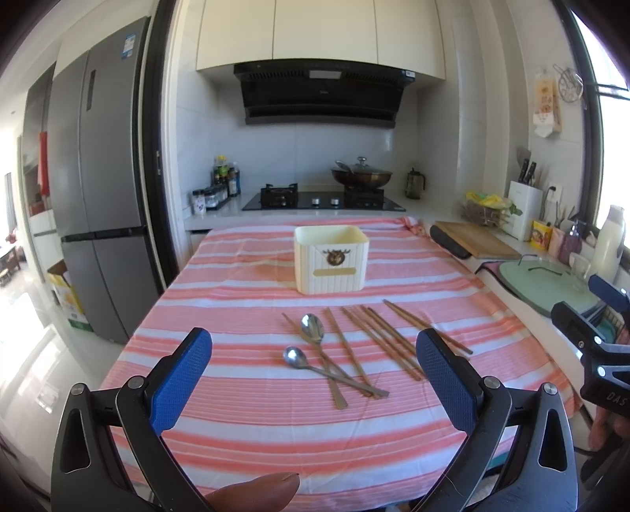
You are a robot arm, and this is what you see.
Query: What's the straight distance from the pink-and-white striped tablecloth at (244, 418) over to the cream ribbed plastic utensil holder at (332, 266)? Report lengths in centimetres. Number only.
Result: 35.4
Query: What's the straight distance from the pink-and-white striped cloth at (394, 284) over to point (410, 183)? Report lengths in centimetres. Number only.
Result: 102.7
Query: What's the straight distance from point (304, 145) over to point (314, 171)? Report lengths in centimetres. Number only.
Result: 17.4
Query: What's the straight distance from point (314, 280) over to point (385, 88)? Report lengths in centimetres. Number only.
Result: 117.4
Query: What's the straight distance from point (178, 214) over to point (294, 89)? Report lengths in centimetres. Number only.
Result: 87.3
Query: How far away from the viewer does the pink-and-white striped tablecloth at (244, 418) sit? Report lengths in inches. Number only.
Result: 10.7
